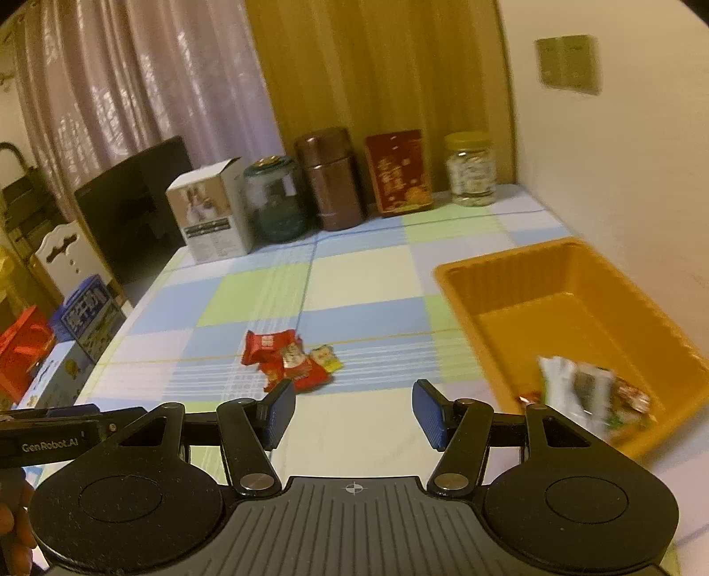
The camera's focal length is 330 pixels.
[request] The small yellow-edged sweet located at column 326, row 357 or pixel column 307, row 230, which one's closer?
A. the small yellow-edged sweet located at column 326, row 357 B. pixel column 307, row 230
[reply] A.
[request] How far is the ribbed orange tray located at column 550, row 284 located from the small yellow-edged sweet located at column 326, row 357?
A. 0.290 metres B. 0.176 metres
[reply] A.
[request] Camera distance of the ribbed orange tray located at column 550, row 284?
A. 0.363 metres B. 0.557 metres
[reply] A.
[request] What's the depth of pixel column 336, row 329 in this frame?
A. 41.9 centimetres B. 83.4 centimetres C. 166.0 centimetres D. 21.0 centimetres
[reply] A.
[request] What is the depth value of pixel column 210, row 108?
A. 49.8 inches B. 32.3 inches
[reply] A.
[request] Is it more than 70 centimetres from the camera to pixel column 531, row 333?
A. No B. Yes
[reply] A.
